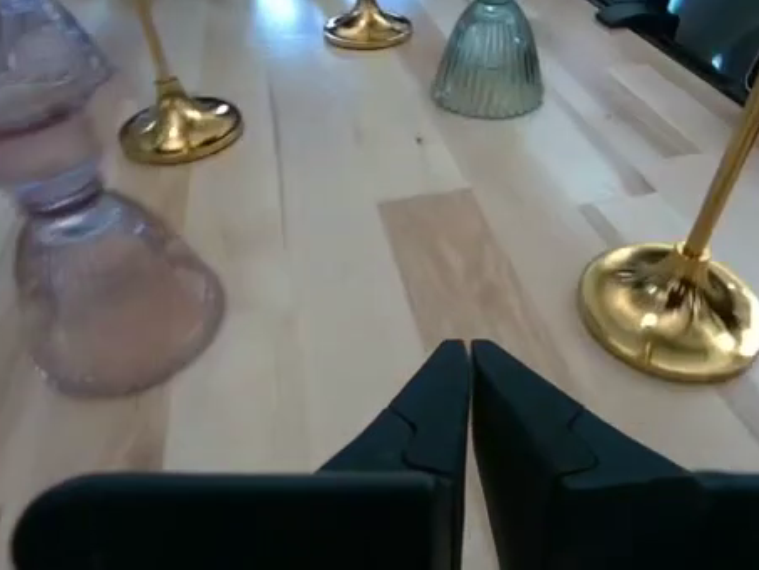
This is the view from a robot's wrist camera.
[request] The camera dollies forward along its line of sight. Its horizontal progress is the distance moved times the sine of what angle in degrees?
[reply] 45 degrees.
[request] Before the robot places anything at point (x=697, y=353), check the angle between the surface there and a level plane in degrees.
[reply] 21 degrees.
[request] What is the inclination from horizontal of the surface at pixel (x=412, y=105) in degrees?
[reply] 0 degrees.
